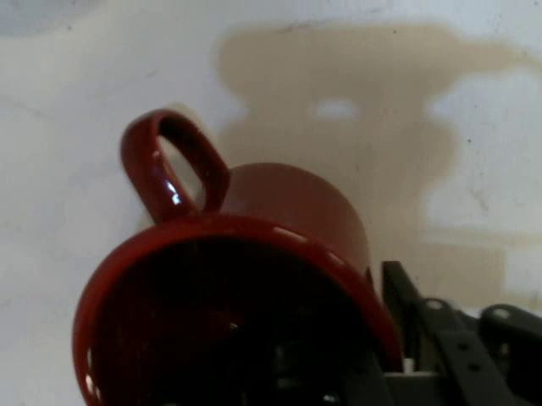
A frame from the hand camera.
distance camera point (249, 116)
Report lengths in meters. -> 0.214
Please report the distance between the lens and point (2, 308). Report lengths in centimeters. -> 26.0
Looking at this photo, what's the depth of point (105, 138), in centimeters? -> 22.5
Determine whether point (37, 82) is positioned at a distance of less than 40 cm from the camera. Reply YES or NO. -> YES
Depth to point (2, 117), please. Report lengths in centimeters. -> 22.8
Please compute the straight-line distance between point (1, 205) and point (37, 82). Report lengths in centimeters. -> 6.2
